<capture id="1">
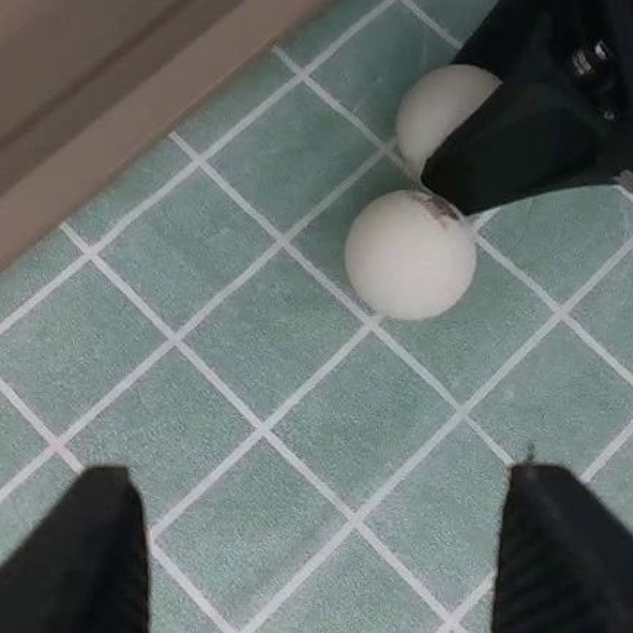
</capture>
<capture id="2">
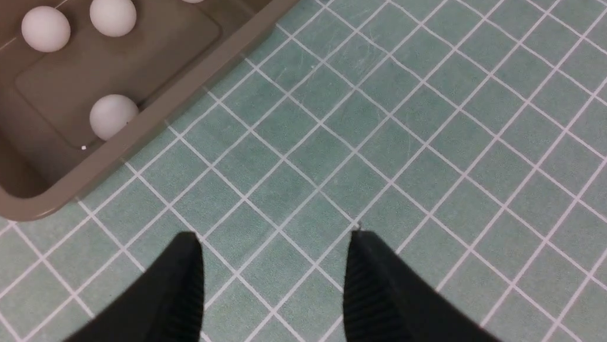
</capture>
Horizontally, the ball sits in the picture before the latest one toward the right.
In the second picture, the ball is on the left.
